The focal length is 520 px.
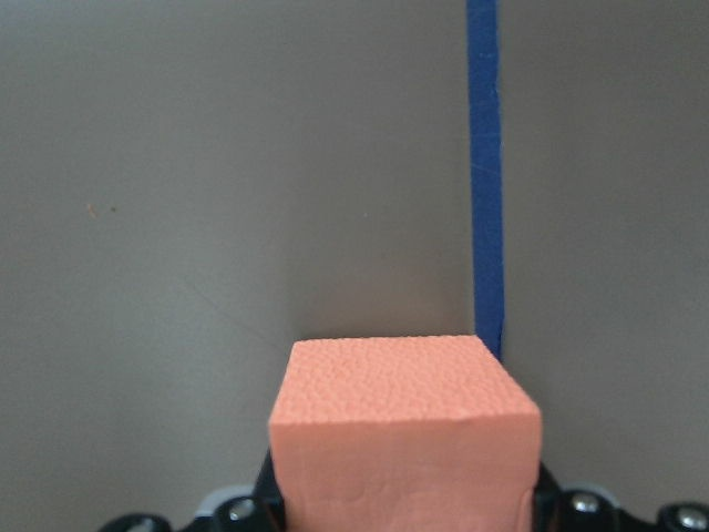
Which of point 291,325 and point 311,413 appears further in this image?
point 291,325

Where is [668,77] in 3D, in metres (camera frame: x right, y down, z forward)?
(0.100, -0.061, 0.165)

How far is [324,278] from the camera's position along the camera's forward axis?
0.174m

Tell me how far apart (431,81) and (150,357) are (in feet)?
0.433

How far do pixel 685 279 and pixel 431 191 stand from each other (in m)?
0.091

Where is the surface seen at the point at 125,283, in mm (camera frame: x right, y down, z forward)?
(-78, 6, 174)

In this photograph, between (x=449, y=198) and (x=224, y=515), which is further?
(x=449, y=198)

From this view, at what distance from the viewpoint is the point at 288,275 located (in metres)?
0.174

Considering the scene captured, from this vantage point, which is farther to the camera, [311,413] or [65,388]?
[65,388]

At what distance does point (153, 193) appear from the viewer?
6.71 inches

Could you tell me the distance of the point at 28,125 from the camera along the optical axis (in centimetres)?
16.8

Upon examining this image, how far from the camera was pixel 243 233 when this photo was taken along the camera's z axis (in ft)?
0.564

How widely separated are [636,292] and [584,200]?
0.036 m

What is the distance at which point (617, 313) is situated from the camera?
0.573ft

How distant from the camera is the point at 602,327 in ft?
0.575

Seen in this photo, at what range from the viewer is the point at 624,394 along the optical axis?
0.178 metres

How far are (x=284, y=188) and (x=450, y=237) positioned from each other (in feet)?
0.188

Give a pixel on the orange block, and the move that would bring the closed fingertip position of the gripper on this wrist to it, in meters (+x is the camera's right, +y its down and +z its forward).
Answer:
(400, 426), offset (-0.002, -0.023, -0.047)
